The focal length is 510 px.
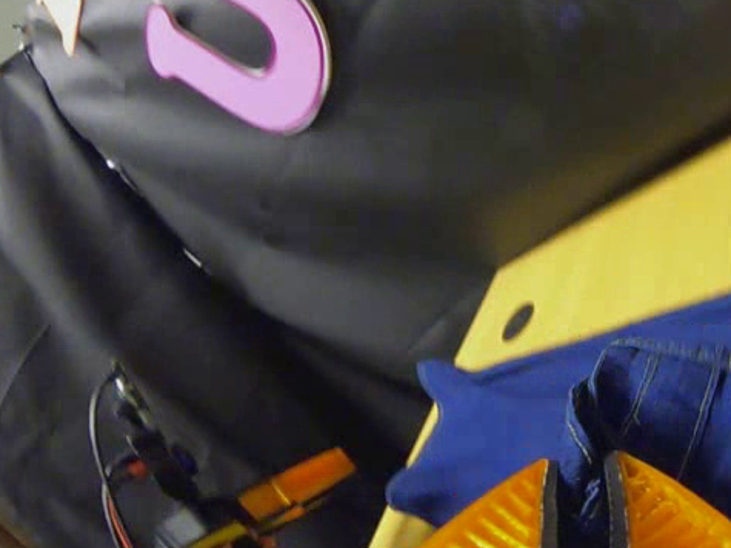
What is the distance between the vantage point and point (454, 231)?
0.554m

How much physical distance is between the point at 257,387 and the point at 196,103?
1.719 feet

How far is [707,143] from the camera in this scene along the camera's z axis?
32.7cm

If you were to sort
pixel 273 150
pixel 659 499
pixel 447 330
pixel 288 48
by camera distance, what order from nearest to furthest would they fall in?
pixel 659 499 < pixel 288 48 < pixel 273 150 < pixel 447 330

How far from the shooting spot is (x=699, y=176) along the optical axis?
320 mm

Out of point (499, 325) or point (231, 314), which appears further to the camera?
point (231, 314)

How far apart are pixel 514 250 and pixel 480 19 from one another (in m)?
0.296

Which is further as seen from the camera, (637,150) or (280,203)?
(280,203)

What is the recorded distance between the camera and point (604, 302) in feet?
1.132

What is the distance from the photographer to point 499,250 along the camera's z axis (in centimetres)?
54.7

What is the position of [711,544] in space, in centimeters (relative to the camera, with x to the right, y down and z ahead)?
(6.1, 6.6, 6.8)

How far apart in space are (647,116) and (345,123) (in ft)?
0.979

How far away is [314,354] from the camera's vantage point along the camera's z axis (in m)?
0.915

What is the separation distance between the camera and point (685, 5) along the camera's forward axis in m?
0.242

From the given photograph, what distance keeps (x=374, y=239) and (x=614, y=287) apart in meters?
0.341

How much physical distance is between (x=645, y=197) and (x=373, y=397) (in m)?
0.613

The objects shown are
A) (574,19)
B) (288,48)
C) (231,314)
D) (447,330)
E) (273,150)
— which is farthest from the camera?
(231,314)

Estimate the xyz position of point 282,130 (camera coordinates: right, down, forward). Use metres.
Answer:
(-0.106, -0.176, 0.540)

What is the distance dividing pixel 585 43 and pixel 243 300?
0.787 meters

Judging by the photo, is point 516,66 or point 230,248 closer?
point 516,66

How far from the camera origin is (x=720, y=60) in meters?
0.259

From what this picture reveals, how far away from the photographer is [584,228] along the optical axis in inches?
17.72

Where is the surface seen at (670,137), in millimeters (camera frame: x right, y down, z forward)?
(244, -131, 336)
